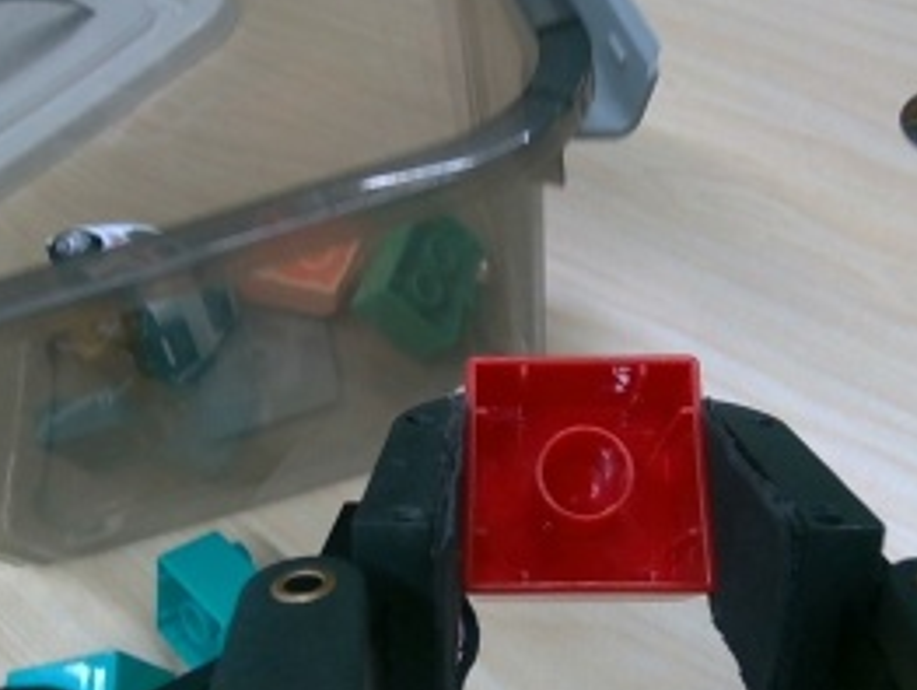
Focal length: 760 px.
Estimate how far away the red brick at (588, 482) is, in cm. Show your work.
Actual size: about 3.1 cm
Opposite edges: (588, 359), (588, 590)
Apparent size = 590 - 359 = 231 px
Depth = focal length * actual size / apparent size = 760 * 3.1 / 231 = 10.2 cm
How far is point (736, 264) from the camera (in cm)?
28.2
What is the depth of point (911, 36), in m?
0.33
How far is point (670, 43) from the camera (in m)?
0.35
